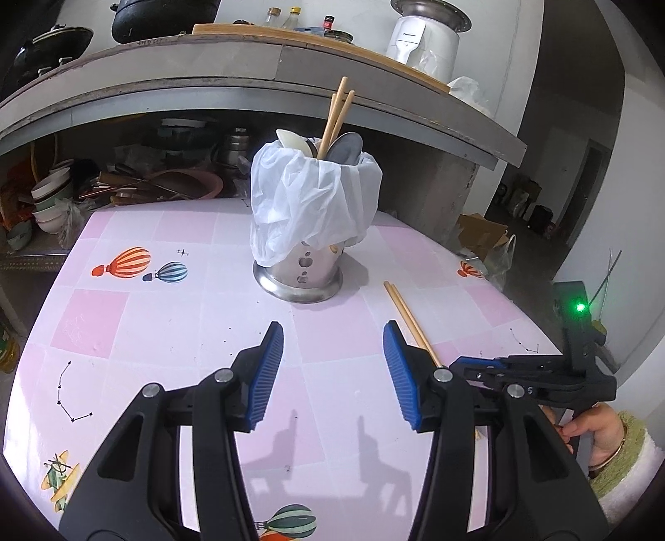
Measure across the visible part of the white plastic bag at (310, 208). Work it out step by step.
Physical size ~ 13.1 cm
Edges: (251, 200), (373, 217)
Size in the image = sqrt((373 - 251)**2 + (217 - 200)**2) = 123 px
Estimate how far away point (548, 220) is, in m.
3.202
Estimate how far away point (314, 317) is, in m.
0.286
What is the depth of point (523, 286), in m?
1.650
